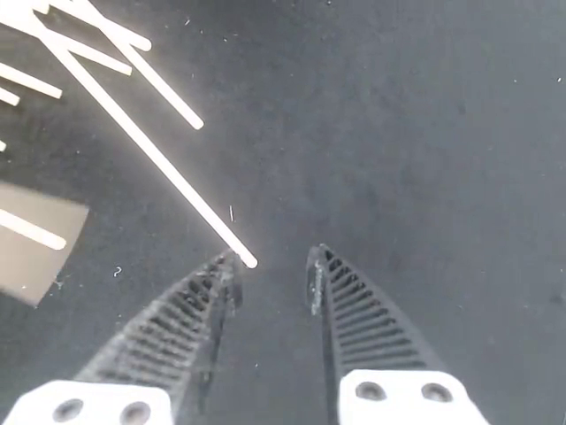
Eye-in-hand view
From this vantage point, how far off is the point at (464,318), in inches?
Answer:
About 10.6 inches
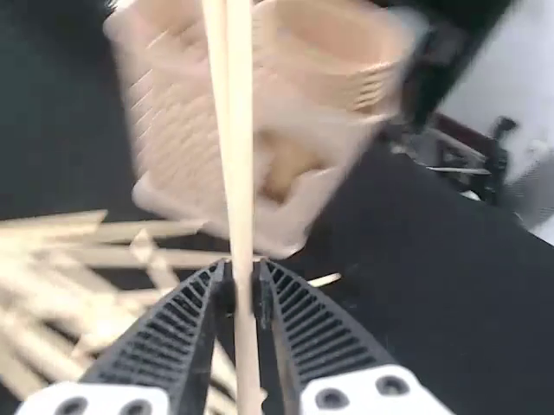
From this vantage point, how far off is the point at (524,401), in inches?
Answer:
About 12.0 inches
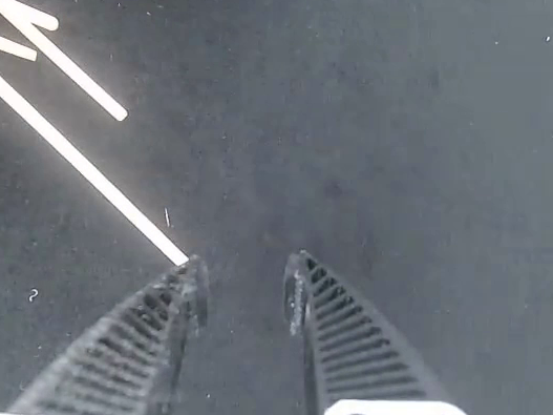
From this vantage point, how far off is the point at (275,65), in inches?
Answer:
About 9.7 inches
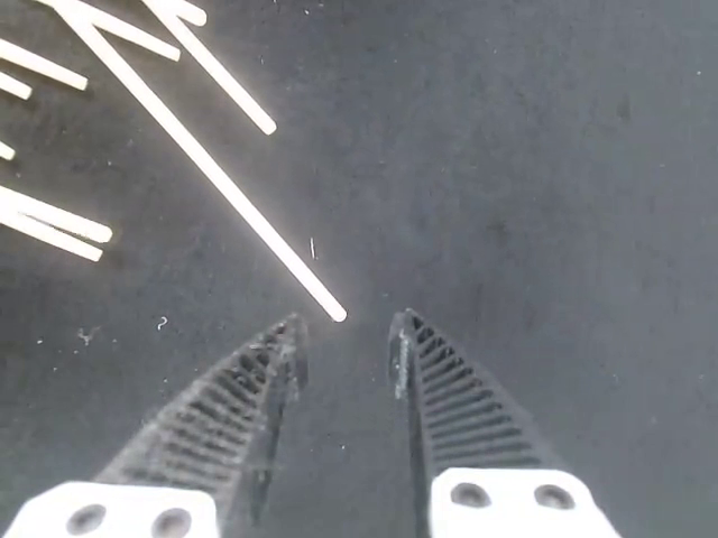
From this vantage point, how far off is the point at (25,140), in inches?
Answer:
About 7.2 inches
